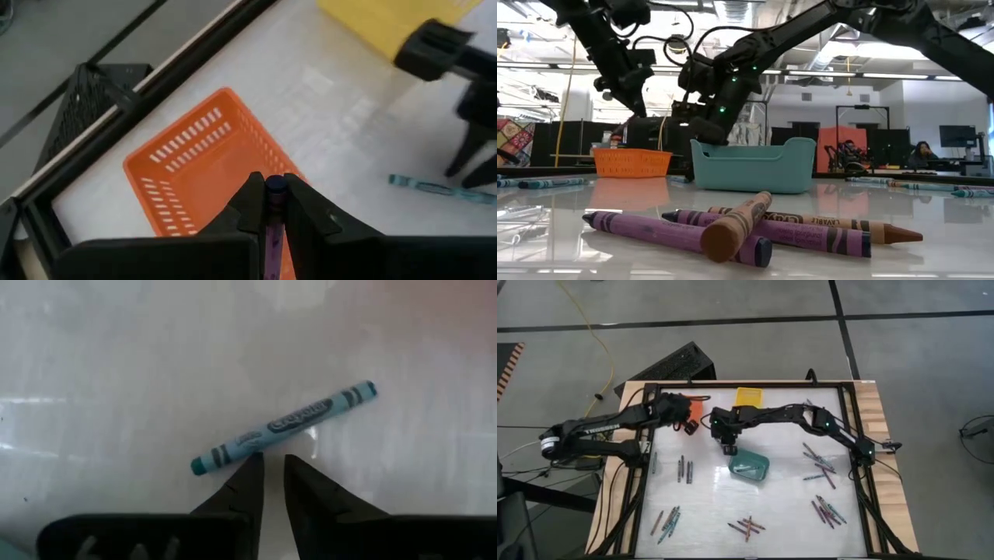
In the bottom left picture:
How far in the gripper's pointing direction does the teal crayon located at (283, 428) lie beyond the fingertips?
5 mm.
